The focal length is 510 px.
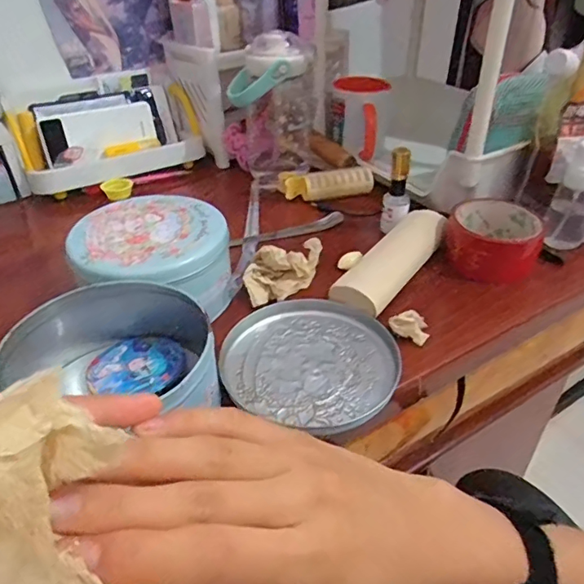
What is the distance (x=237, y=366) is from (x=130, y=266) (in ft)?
0.37

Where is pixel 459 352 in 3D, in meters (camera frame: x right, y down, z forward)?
(0.140, 0.051, 0.423)

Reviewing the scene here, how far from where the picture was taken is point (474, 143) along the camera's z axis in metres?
0.52

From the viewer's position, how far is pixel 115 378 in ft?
1.19

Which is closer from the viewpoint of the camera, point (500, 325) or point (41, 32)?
point (500, 325)

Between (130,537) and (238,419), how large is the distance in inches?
2.65

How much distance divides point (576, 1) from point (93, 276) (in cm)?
58.1

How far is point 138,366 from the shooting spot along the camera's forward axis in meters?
0.38

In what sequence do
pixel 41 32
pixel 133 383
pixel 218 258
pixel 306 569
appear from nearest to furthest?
1. pixel 306 569
2. pixel 133 383
3. pixel 218 258
4. pixel 41 32

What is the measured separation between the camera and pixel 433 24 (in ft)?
2.42

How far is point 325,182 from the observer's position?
0.60 metres

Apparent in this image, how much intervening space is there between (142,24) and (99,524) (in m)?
0.71

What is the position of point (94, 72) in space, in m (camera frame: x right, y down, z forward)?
(-0.265, -0.295, 0.679)

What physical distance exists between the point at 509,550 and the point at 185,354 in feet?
0.81

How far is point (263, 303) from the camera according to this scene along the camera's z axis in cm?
45.3

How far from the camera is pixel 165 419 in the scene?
0.19 m

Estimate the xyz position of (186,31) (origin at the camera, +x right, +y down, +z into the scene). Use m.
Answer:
(-0.137, -0.337, 0.655)

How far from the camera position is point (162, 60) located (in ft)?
2.36

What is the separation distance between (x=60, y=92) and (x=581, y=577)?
29.16 inches

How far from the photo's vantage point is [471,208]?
535mm

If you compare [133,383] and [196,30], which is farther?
[196,30]

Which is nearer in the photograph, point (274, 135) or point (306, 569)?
point (306, 569)

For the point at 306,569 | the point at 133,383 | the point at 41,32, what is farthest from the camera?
the point at 41,32
